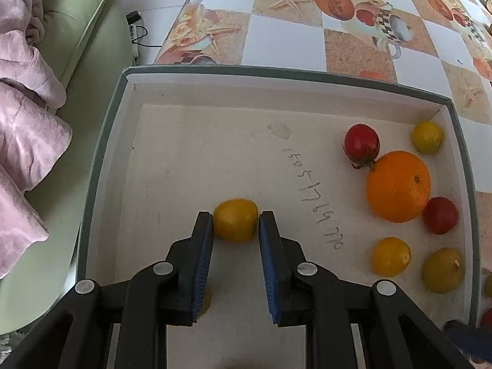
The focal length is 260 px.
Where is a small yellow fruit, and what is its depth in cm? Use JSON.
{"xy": [235, 220], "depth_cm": 11.3}
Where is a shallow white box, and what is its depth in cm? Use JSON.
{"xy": [456, 135], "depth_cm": 12.1}
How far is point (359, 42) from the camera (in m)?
0.189
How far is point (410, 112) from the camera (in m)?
0.143
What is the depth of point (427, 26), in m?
0.202
